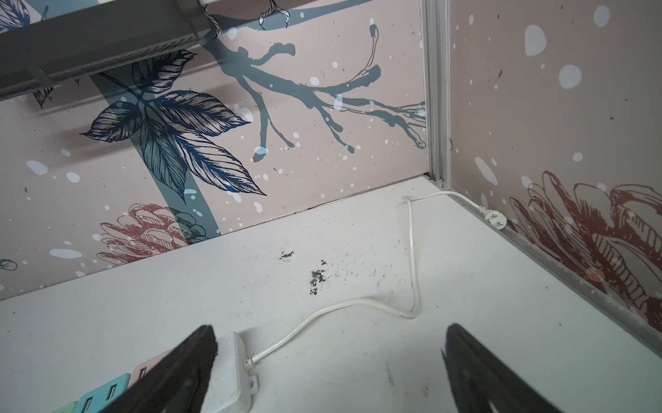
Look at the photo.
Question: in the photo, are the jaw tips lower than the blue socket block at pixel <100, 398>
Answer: no

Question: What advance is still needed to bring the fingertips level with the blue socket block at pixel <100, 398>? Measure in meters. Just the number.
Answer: 0.049

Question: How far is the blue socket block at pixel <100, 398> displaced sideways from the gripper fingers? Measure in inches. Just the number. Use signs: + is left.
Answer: +7.8

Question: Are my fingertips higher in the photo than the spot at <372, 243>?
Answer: no

